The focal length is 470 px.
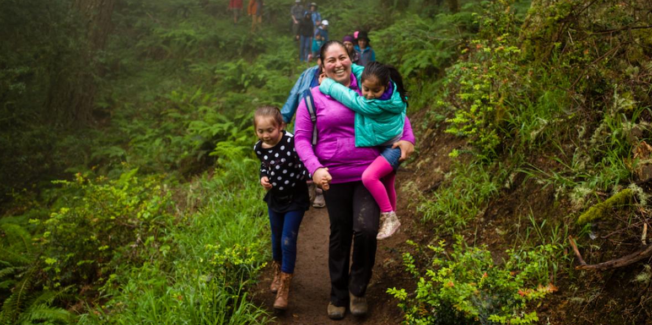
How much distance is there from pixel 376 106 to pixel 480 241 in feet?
6.16

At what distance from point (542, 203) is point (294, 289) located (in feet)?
8.09

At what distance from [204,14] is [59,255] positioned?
1811cm

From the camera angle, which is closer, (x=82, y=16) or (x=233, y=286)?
(x=233, y=286)

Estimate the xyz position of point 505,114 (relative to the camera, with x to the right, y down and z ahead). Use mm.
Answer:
(1991, -533, 5210)

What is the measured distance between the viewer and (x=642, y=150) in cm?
361

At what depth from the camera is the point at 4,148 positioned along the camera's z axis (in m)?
10.3

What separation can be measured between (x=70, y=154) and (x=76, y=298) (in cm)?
720

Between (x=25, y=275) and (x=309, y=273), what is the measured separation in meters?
3.73

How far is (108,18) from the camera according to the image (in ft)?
48.3

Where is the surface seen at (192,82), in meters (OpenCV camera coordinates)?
(-4.69, -2.81, 16.64)

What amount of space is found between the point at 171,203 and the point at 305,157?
3887 mm

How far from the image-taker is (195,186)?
7.88m

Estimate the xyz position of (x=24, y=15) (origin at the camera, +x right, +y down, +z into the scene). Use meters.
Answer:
(-6.89, -3.38, 10.85)

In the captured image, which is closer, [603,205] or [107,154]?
[603,205]

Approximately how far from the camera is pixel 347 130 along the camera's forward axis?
3.74 m

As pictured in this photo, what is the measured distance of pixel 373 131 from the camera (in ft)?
12.0

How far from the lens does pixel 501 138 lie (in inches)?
206

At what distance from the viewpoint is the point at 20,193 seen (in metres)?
10.4

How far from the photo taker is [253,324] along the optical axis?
390 centimetres

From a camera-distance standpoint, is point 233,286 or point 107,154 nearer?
point 233,286

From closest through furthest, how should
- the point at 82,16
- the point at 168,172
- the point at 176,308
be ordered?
the point at 176,308 → the point at 168,172 → the point at 82,16

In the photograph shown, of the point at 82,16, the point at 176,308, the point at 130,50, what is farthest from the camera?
the point at 130,50
